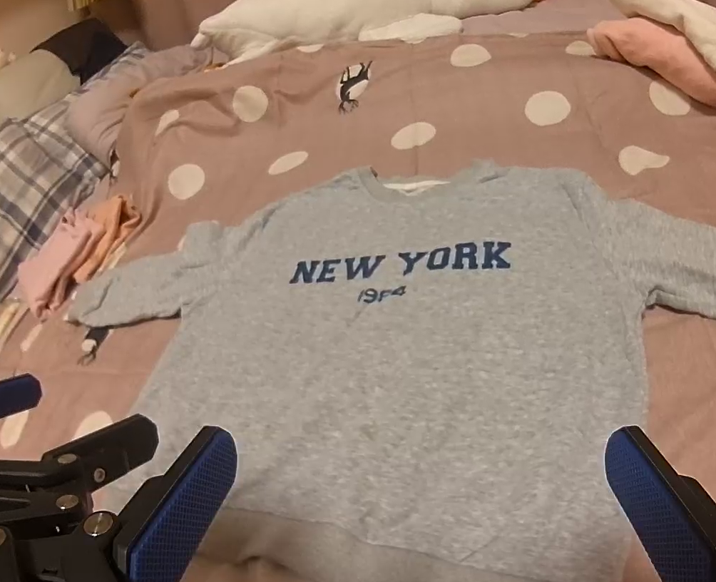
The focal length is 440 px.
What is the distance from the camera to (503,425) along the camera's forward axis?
273 mm

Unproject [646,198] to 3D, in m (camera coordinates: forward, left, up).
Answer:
(0.384, -0.299, 0.101)

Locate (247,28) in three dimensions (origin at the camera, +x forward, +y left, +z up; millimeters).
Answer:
(768, 244, 532)

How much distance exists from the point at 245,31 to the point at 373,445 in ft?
2.743

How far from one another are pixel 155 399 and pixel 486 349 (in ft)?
0.993

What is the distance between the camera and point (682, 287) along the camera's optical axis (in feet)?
0.921

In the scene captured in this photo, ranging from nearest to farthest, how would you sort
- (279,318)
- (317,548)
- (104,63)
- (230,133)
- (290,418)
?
(317,548) < (290,418) < (279,318) < (230,133) < (104,63)

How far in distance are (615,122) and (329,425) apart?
1.725 feet

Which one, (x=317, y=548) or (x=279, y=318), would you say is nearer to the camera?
(x=317, y=548)

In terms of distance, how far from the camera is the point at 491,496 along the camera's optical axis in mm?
237

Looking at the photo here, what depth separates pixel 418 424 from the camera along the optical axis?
29.1 centimetres

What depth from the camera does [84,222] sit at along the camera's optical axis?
0.668 m

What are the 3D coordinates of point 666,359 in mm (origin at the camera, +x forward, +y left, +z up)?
(258, -220, -49)

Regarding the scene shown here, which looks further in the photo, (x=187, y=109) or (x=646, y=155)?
(x=187, y=109)

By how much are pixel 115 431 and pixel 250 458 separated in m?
0.188

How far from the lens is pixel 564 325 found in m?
0.306

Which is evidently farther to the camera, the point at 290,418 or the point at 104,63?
the point at 104,63

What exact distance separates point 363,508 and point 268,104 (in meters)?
0.695

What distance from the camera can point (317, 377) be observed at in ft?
1.141

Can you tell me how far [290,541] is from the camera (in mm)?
235

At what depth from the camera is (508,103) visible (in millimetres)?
576

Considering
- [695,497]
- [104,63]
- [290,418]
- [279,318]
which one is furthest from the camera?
[104,63]

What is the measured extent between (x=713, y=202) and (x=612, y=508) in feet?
1.164
